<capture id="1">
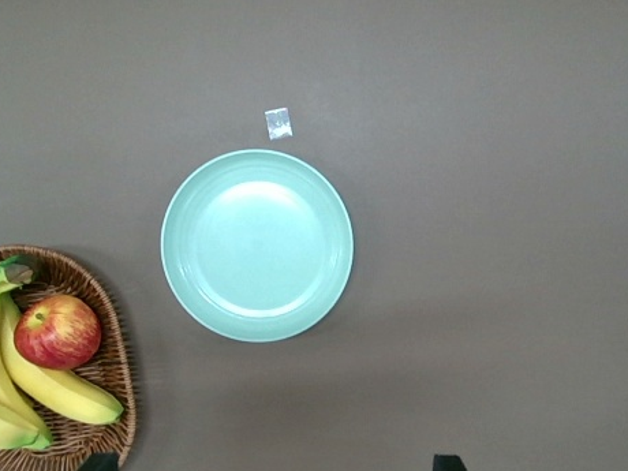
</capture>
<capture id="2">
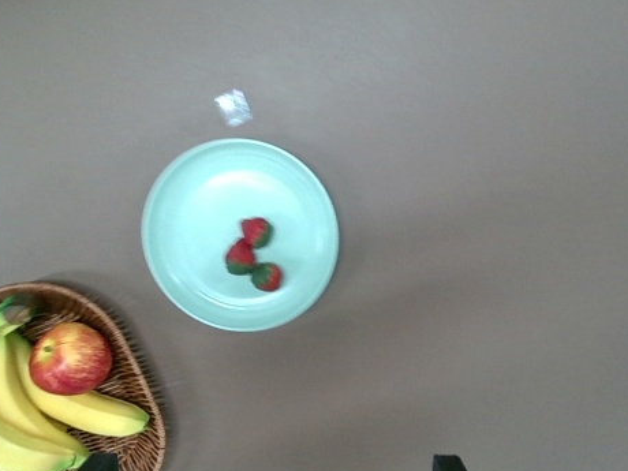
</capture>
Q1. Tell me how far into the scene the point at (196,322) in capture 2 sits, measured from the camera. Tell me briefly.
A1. 22.8 inches or so.

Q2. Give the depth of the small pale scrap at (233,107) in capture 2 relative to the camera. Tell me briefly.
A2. Depth: 21.4 inches.

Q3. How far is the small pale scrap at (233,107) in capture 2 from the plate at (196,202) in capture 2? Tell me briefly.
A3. Roughly 4.1 inches.

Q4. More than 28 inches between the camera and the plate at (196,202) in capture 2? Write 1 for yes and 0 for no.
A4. 0

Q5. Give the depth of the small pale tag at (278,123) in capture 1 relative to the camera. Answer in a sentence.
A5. Its depth is about 22.1 inches.

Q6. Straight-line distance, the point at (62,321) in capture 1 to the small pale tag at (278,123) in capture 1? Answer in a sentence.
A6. The distance is about 11.6 inches.

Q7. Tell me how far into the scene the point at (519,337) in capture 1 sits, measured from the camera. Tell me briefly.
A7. 22.5 inches, roughly.

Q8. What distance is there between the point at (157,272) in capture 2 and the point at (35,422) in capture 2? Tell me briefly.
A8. approx 8.1 inches

